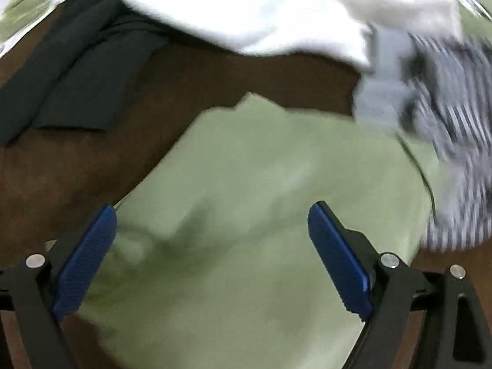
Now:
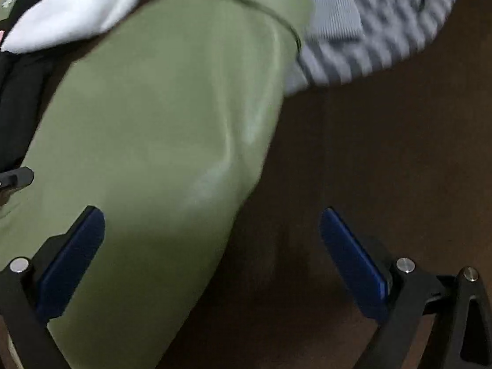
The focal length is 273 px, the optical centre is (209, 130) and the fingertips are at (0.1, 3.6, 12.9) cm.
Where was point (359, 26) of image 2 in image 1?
[453, 218]
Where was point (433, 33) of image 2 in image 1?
[481, 240]
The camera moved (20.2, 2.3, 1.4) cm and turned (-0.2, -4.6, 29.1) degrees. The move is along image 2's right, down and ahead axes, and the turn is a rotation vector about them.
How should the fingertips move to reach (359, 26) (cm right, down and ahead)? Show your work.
In image 1: (453, 218)
Lens distortion: too large to triangulate
Depth ≈ 16.6 cm
Right of the camera ≈ 10.9 cm
Down from the camera ≈ -7.5 cm
Offset = (right, down, depth) - fingertips = (10.9, -7.5, 16.6) - (0.1, 3.6, 12.9) = (10.8, -11.1, 3.7) cm
Between the fingers? no
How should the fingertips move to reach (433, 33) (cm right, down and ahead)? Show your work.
In image 1: (481, 240)
Lens distortion: too large to triangulate
Depth ≈ 14.4 cm
Right of the camera ≈ 17.0 cm
Down from the camera ≈ -7.3 cm
Offset = (right, down, depth) - fingertips = (17.0, -7.3, 14.4) - (0.1, 3.6, 12.9) = (16.9, -10.9, 1.5) cm
Between the fingers? no
